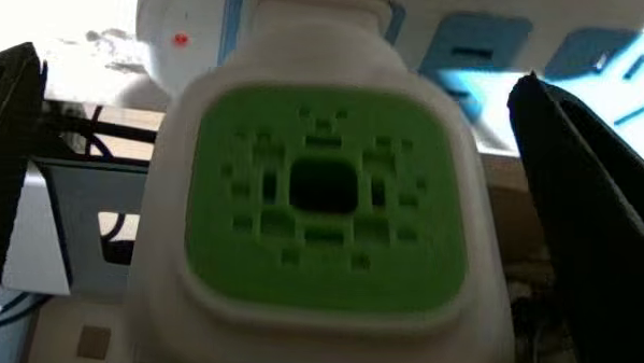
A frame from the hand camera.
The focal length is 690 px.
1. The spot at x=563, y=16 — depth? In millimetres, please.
131 millimetres
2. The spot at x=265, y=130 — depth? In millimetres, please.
88 millimetres
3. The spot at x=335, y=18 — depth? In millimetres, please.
123 millimetres
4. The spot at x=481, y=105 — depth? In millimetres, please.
152 millimetres
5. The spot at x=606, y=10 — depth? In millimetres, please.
131 millimetres
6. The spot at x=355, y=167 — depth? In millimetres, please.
87 millimetres
